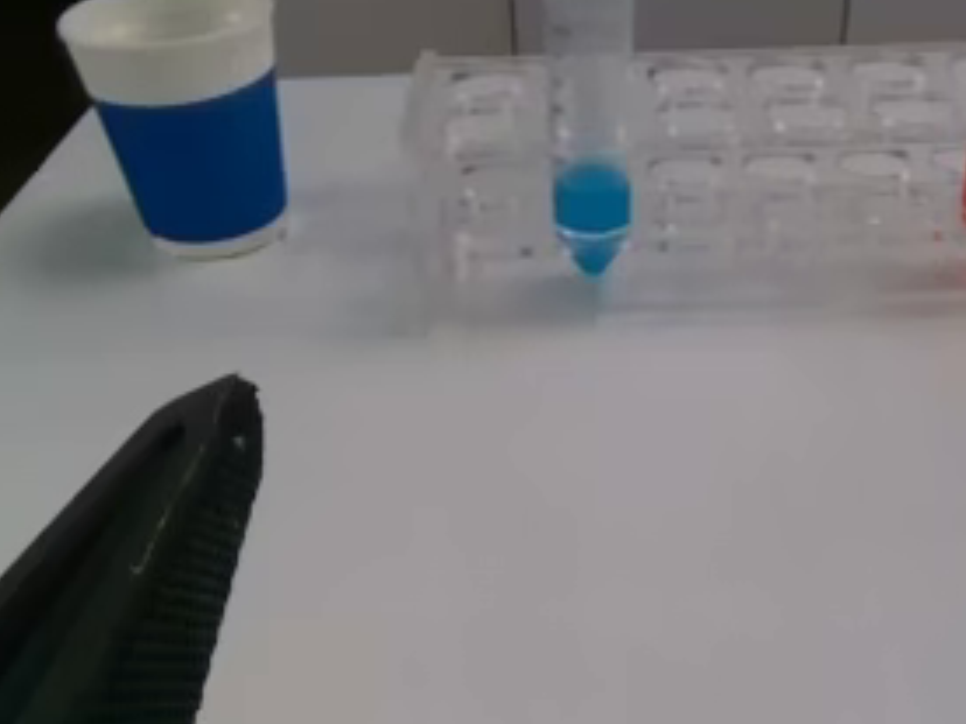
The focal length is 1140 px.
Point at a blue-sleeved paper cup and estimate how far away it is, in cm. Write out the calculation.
Pixel: (204, 197)
Edges: (104, 125), (275, 111)
Apparent size = √((275 − 104)² + (125 − 111)²) = 172 px
Real size ≈ 6.3 cm
Depth = focal length × real size ÷ apparent size = 1140 × 6.3 ÷ 172 = 41.8 cm
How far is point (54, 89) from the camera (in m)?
2.60
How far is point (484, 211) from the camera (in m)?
0.41
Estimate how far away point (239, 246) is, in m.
0.46
